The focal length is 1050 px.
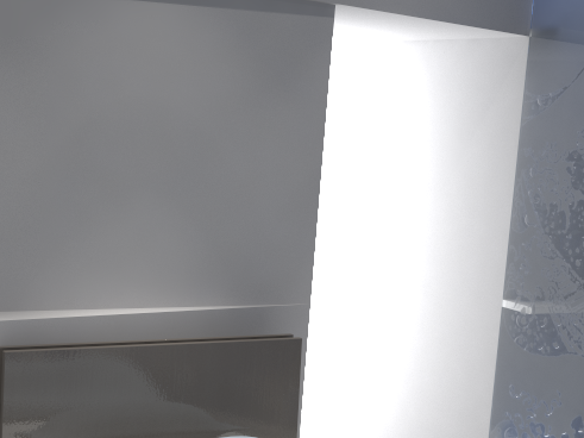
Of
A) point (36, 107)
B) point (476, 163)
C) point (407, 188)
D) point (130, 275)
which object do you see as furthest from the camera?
point (407, 188)

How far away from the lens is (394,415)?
5.06 metres

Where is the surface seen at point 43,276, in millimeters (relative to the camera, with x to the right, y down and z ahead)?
(-791, 185, 3396)

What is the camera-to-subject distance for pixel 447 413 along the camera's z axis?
4716mm

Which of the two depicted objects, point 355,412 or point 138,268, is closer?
point 138,268

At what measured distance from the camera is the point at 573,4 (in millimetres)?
4092

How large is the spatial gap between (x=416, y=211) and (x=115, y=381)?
2059 mm

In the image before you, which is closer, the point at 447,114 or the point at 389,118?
the point at 447,114

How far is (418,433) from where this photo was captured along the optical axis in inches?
193

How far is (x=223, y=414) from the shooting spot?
3.53 metres

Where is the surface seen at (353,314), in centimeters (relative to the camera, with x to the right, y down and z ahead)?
(32, 49, 537)

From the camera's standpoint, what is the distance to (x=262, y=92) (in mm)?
3722

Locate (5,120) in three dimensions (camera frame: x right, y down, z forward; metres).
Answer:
(-0.88, -0.30, 3.28)

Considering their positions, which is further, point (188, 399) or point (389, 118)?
point (389, 118)

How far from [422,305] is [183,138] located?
1.76m

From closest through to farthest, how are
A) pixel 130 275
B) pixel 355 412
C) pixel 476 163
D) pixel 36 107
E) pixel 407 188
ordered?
pixel 36 107 < pixel 130 275 < pixel 476 163 < pixel 407 188 < pixel 355 412

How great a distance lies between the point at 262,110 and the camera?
147 inches

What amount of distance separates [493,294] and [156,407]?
1.71 metres

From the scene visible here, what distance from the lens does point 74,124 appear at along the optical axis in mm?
3391

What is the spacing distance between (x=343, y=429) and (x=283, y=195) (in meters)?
2.02

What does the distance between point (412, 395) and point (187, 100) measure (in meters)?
2.06

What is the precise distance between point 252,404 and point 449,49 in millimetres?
2022

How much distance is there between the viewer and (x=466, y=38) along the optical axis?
15.3ft
